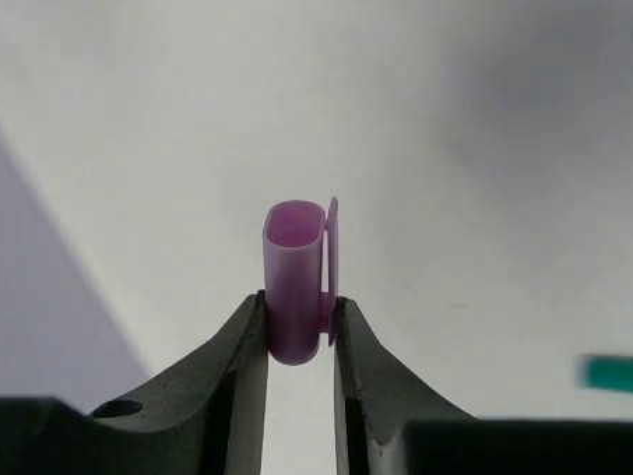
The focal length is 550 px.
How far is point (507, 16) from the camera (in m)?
0.196
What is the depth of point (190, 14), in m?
0.309
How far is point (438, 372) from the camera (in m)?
0.273
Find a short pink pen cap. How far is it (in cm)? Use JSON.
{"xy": [295, 275], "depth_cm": 12.8}
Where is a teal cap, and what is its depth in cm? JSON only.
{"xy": [626, 375], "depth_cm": 20.6}
